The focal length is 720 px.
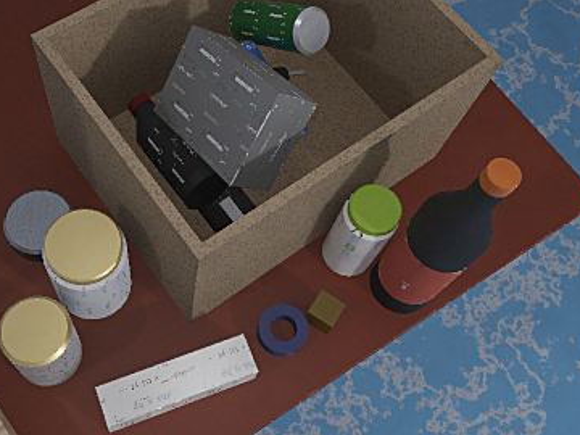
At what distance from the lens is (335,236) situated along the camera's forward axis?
33.14 inches

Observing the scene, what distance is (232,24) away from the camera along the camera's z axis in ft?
2.882

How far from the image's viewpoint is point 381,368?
1.800m

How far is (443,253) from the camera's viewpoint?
72.8 cm

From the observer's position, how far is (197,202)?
32.51 inches

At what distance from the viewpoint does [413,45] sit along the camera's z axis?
2.898 ft
